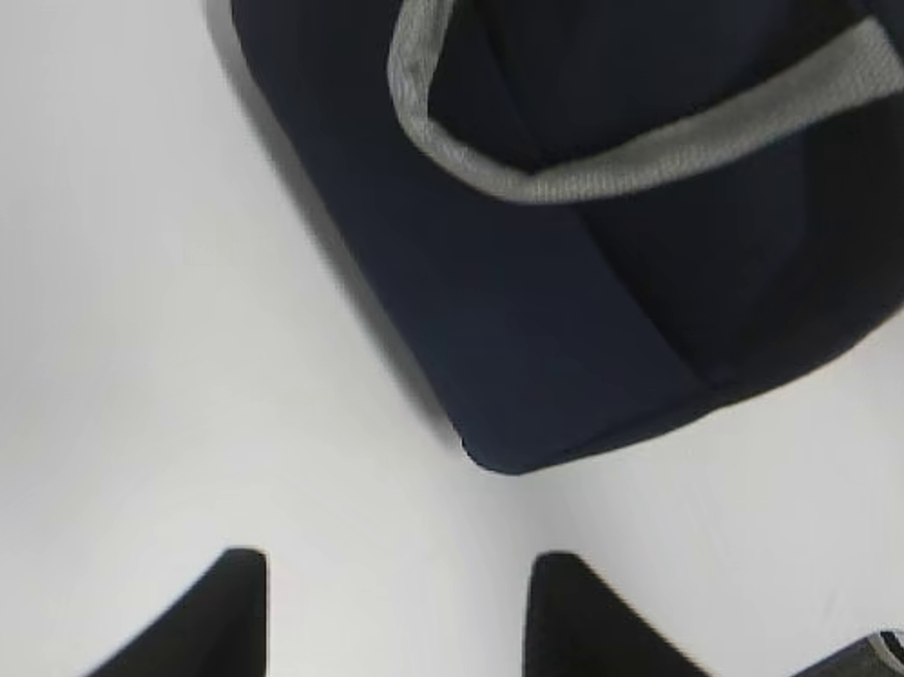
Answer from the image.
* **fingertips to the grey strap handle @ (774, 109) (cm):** right: 8.2, up: 6.3, forward: 10.8
